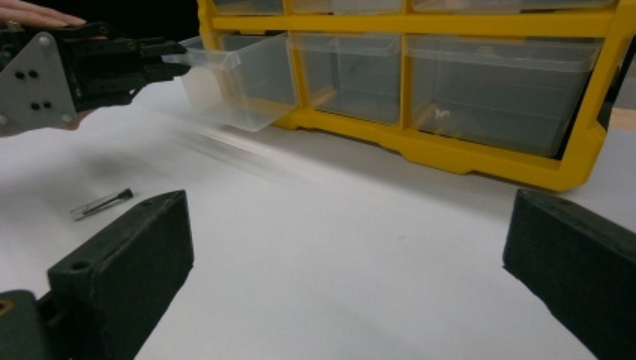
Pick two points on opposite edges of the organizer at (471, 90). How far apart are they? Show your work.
Actual span: about 34.5 cm
Edge pixels: (189, 95), (605, 95)
Span in the image = 605 - 189 = 416 px
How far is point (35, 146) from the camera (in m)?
0.447
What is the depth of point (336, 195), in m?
0.266
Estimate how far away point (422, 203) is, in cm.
24.4
